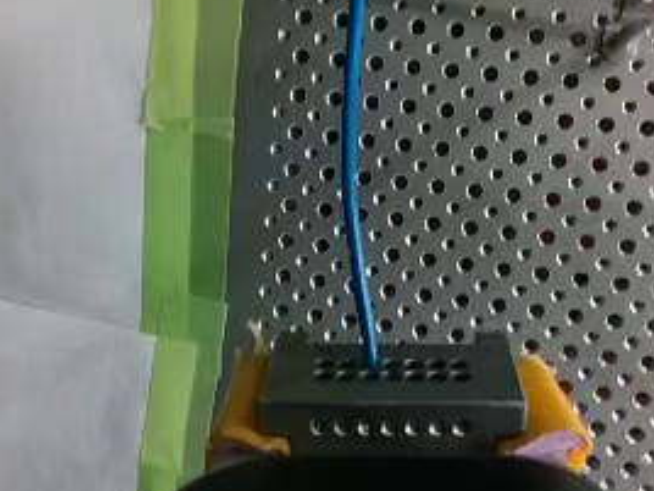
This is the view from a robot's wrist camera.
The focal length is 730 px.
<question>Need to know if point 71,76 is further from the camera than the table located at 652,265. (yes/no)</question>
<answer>Yes.</answer>
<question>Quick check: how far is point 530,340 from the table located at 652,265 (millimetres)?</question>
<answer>74 mm.</answer>
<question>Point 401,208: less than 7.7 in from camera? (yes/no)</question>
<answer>No.</answer>
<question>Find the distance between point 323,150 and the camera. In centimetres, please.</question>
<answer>39.9 cm.</answer>
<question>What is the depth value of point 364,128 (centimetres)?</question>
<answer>39.2 cm.</answer>
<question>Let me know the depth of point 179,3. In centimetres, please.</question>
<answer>40.7 cm.</answer>
